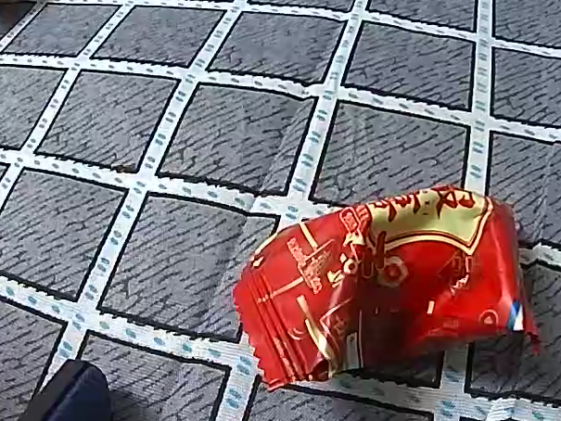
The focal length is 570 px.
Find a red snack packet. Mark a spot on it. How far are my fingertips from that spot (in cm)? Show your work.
Where the fingertips would meet: at (351, 361), depth ≈ 12.9 cm
Red snack packet: at (377, 283), depth ≈ 10.1 cm
Ahead = object depth − fingertip depth = 10.1 − 12.9 = -2.8 cm
Right of the fingertips ≈ 0.4 cm
Down from the fingertips ≈ -2.2 cm
Total distance = √(ahead² + right² + down²) = √((-2.8)² + 0.4² + (-2.2)²) = 3.6 cm
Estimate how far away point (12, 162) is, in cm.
14.6
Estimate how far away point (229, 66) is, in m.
0.17
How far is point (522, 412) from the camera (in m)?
0.11
